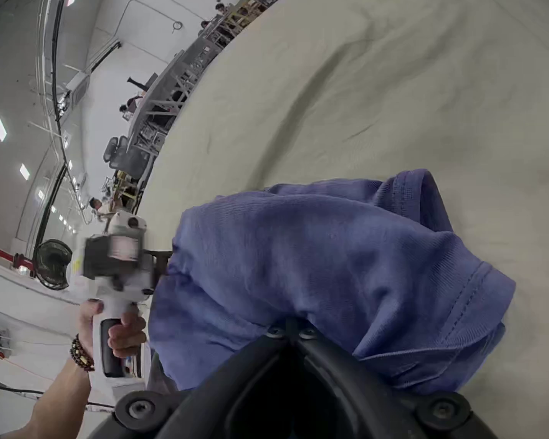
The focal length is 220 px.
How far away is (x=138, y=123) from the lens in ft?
4.14

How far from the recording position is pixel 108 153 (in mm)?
2470

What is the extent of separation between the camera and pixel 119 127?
242.17 inches

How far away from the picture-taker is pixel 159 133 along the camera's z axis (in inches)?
102.34

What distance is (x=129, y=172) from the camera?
263.4cm

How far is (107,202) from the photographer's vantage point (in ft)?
10.79

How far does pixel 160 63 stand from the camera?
6.21 metres

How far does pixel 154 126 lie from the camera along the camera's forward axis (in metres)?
2.47

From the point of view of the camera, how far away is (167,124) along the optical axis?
104.12 inches
